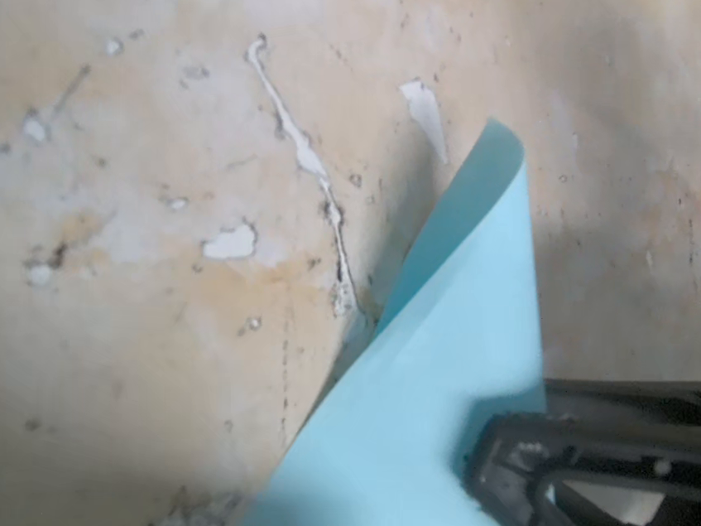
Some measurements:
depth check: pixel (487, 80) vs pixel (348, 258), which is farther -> pixel (487, 80)
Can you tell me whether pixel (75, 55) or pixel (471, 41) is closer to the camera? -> pixel (75, 55)
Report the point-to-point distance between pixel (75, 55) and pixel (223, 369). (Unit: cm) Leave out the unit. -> 5.1
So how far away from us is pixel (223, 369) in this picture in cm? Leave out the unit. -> 9.5
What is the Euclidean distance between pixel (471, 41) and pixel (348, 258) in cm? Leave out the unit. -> 7.5
